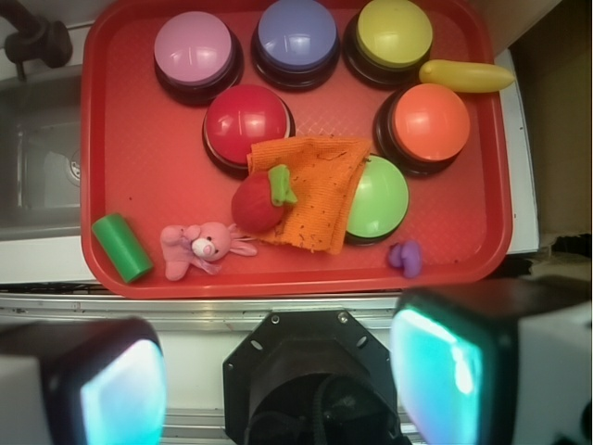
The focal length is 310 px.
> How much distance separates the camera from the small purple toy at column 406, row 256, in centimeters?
About 26.5 cm from the camera.
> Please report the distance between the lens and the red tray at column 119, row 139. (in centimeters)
28.6 cm.
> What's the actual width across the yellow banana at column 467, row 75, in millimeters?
I'd estimate 27 mm.
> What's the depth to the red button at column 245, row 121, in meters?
0.246 m or so.
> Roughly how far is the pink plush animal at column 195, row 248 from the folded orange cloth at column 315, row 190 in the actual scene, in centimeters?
Just about 10.9 cm.
